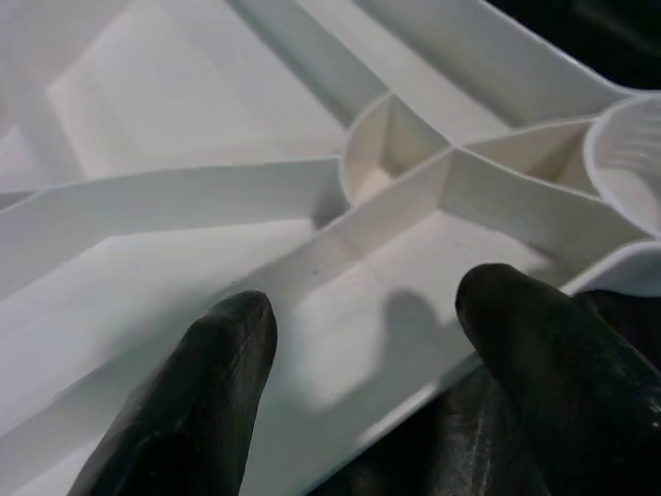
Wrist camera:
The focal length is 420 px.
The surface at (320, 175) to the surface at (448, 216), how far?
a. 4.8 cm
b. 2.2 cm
a.
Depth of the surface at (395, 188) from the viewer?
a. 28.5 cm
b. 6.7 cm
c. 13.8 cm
c.
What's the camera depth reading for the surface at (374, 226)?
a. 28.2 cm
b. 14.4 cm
b.
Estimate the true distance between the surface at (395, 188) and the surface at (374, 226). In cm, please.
1.5 cm
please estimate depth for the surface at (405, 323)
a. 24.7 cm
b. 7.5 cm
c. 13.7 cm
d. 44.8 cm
c.
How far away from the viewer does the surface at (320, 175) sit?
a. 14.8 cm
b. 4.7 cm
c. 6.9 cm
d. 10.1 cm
a.
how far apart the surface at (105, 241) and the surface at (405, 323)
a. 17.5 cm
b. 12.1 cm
b.
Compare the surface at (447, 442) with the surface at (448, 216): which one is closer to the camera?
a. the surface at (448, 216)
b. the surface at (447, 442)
b.
